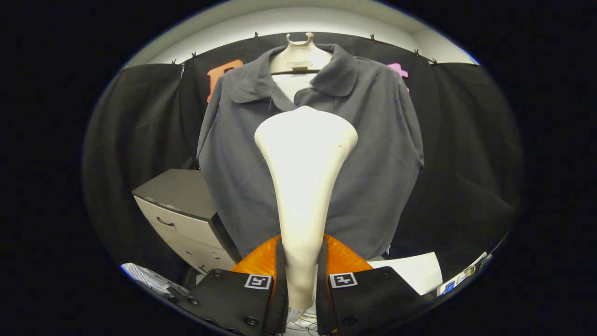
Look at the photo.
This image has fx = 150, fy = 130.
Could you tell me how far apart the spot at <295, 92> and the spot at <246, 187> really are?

212mm

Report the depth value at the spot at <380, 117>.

218mm

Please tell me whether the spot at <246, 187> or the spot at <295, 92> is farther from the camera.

the spot at <246, 187>

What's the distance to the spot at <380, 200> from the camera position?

259mm

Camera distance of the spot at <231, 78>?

222mm

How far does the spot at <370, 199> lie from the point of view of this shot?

258mm

